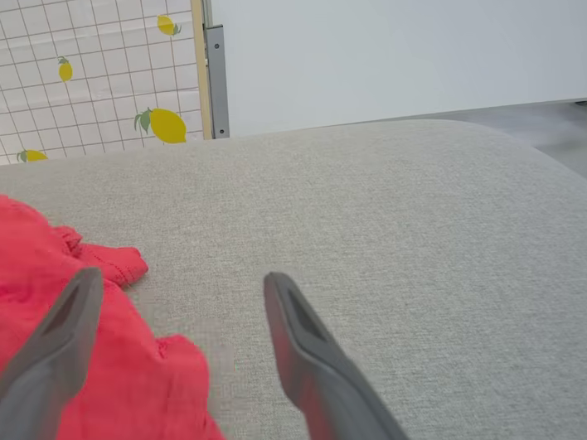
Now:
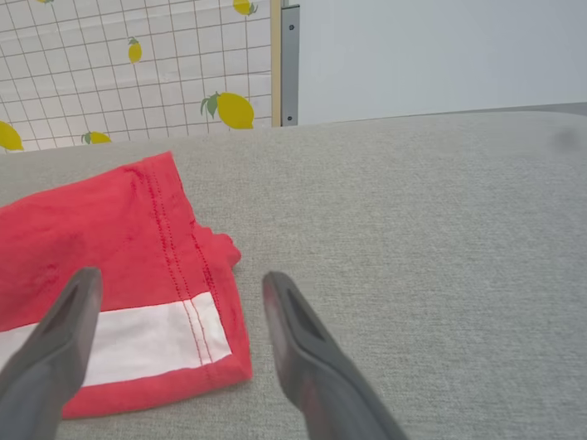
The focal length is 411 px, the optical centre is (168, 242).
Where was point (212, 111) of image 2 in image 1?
[146, 126]
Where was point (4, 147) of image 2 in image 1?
out of view
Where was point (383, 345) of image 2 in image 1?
[264, 336]
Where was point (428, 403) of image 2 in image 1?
hidden
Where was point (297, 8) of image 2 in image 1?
[220, 28]
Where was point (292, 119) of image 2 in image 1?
[224, 132]
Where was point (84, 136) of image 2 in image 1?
[20, 154]
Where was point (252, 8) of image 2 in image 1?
[176, 29]
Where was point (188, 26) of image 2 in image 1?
[116, 45]
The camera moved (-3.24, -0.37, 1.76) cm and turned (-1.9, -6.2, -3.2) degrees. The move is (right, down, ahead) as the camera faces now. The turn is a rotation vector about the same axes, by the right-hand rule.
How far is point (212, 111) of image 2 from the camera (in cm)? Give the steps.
Match in image 1: (146, 126)
Lens distortion: small
With the camera's turn undone = (146, 126) rotated by (1.9, 6.2, 3.2) degrees = (197, 111)
Disparity in x = 197 − 212 = -15 px
Pixels from centre = 197 − 168 = 29 px
Depth = (focal length × move right − pixels from centre × move ahead) ÷ disparity = (411 × (-3.24) − 29 × 1.76) ÷ (-15) = (-1331.64 − 51.04) ÷ (-15) = -1382.68 ÷ (-15) = 92.2 cm
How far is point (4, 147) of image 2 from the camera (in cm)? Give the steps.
Match in image 1: out of view, so can't triangulate
Depth by eye ≈ 105.2 cm
